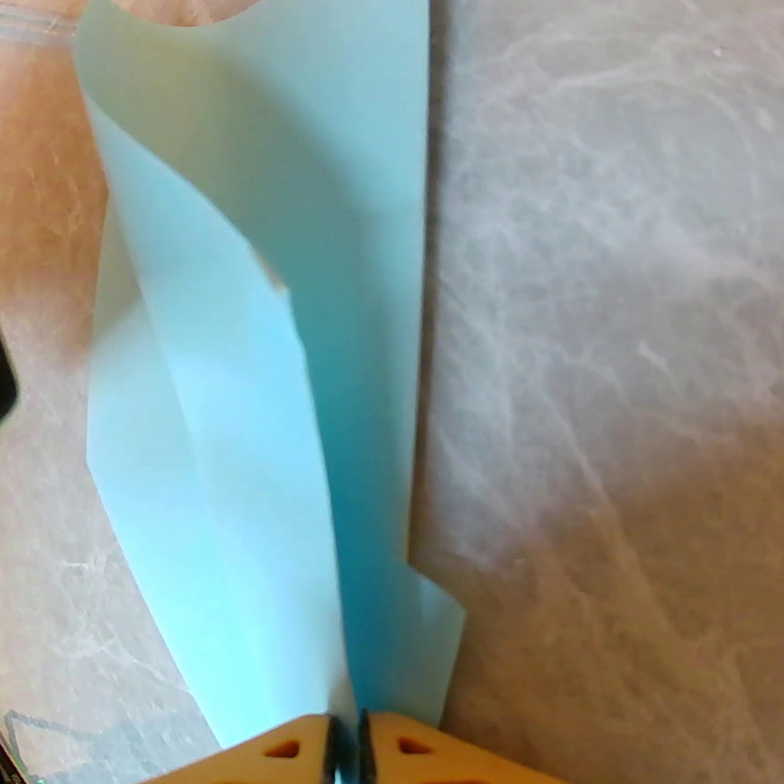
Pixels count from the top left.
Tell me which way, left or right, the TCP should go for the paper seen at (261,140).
Left.
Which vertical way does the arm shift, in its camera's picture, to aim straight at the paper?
Up.
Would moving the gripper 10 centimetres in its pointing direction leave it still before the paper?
Nope.
